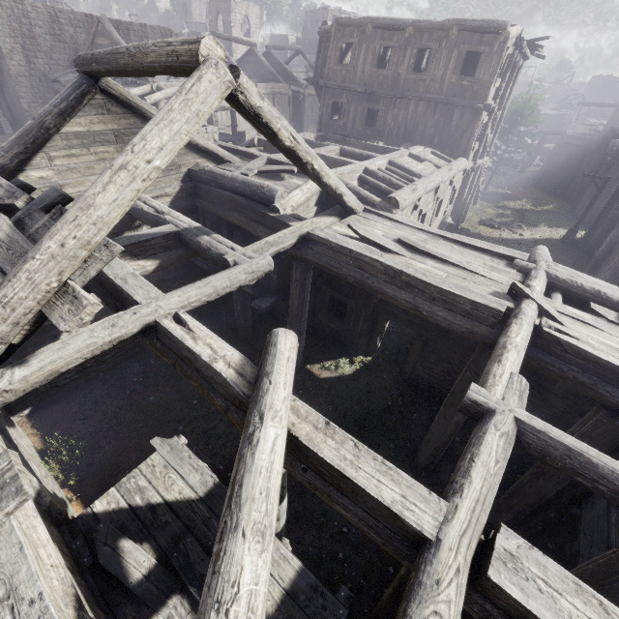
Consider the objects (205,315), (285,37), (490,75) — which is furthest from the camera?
(285,37)

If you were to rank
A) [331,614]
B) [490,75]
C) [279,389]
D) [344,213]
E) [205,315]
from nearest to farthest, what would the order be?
[279,389] < [331,614] < [344,213] < [205,315] < [490,75]

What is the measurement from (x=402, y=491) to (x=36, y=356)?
4.39 metres

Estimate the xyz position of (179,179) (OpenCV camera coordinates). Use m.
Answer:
(-3.81, -3.81, 9.05)

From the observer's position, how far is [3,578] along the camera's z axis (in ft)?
7.44

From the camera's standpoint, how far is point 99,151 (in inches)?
287

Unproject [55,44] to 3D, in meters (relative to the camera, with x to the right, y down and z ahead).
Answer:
(-21.92, -22.84, 26.72)

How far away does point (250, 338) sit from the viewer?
12.0m

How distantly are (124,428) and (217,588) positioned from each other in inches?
327

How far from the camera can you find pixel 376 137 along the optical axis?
59.9 feet

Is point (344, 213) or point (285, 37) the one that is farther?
point (285, 37)

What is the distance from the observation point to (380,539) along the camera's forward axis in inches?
123

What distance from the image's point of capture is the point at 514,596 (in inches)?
95.1

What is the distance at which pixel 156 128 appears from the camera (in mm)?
3727

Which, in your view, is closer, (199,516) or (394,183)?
(199,516)

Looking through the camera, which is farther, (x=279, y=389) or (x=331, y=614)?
(x=331, y=614)

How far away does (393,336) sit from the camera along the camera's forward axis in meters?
12.8

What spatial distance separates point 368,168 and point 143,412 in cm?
1069

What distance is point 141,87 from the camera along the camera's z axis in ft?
65.6

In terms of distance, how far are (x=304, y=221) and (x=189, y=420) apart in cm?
664

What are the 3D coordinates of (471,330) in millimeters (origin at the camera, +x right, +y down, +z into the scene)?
(3040, 390, 5809)

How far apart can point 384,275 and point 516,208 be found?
97.5 feet

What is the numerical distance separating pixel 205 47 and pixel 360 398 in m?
9.30
